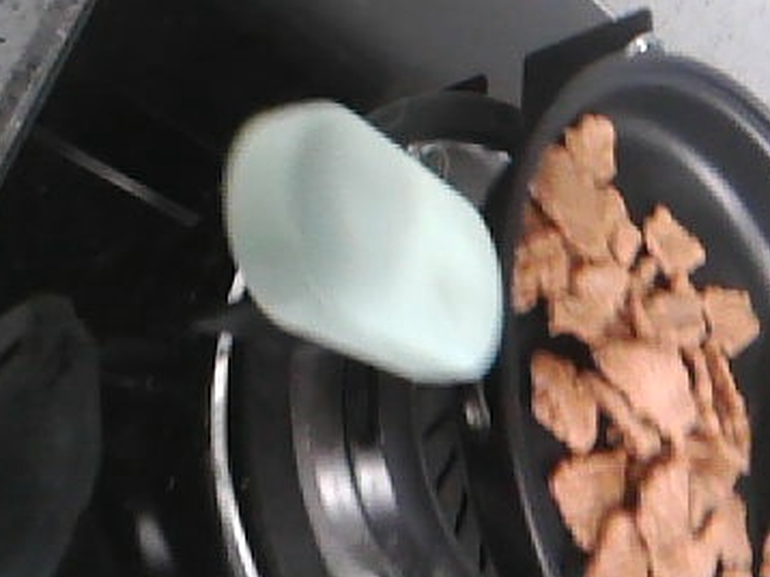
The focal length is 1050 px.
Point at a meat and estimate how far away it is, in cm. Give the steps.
Pixel: (564, 399)
Edge pixels: (564, 358), (564, 444)
Apparent span = 444 - 358 = 86 px
Real span: about 1.9 cm
Distance from the camera = focal length * real span / apparent span = 1050 * 1.9 / 86 = 23.2 cm
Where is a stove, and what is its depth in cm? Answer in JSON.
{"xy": [334, 560], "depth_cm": 25.2}
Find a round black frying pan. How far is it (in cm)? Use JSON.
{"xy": [702, 151], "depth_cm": 30.9}
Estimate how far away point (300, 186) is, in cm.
14.1
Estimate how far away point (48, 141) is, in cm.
24.6
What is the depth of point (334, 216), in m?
0.14
